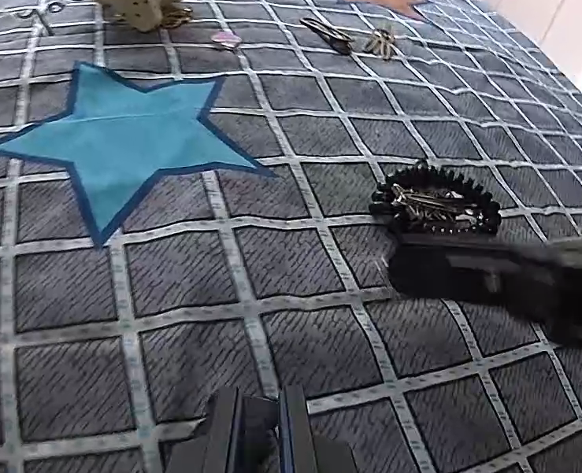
point (43, 319) distance from viewpoint: 5.9in
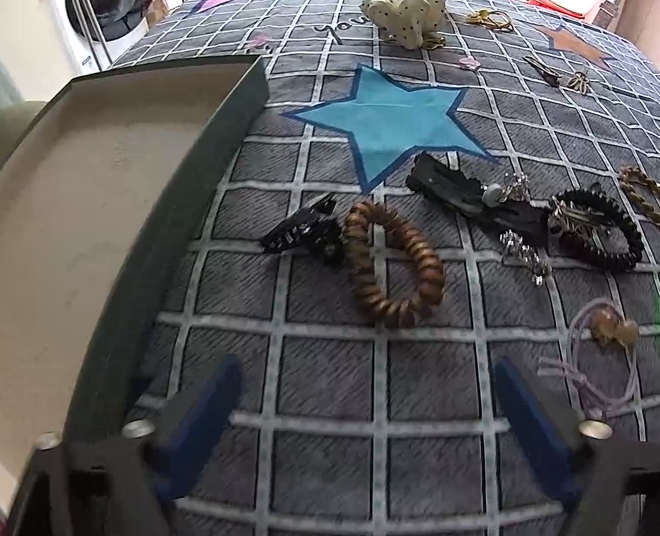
point (289, 407) distance from viewpoint: 5.1in
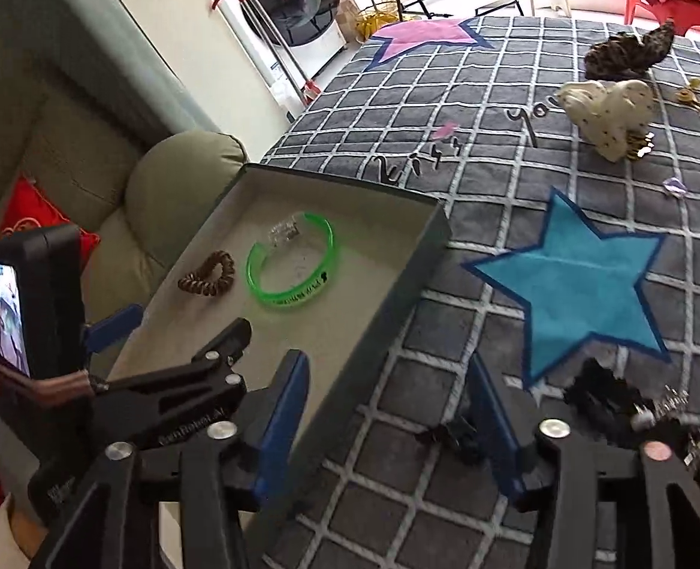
point (292, 284) distance from viewpoint: 10.7in
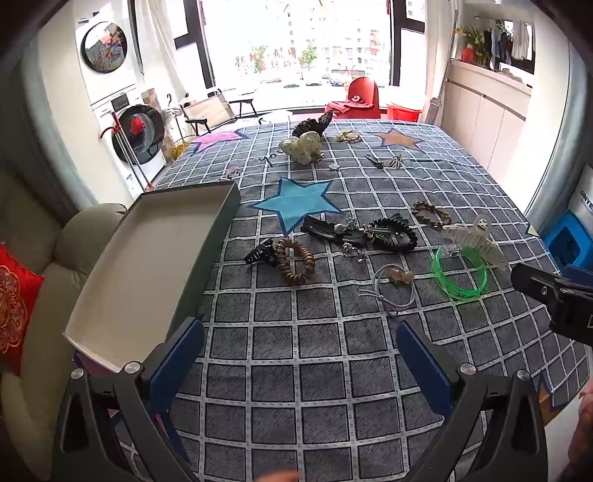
point (411, 173) distance from viewpoint: 14.4in
